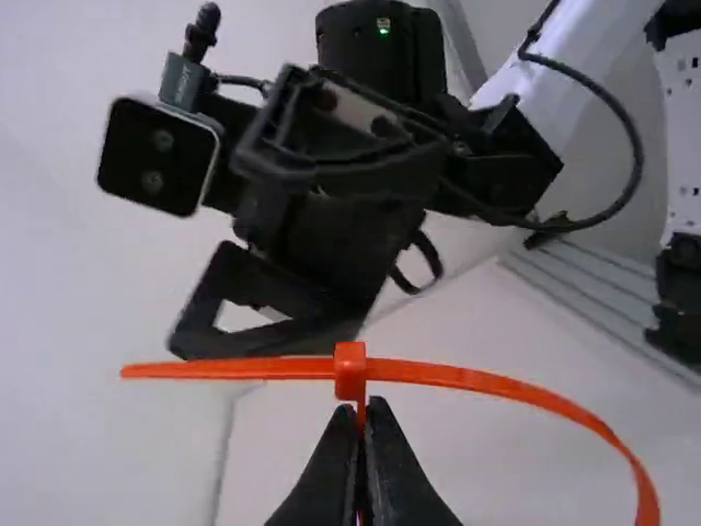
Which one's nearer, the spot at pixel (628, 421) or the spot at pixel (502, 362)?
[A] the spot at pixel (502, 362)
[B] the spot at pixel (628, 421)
B
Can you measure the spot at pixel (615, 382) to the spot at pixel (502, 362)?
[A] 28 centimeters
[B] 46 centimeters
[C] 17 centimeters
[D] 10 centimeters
C
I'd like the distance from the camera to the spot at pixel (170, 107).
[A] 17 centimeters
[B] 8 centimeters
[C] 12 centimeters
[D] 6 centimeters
A
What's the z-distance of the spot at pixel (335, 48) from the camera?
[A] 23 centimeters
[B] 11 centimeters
A
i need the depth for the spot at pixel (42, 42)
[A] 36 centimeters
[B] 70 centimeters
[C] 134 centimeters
B
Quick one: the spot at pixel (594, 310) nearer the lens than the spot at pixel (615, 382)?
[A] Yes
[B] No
B
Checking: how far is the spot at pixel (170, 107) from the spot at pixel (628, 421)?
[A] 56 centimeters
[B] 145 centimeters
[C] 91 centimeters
A
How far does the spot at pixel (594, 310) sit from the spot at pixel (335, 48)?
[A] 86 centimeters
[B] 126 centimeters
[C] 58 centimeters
C
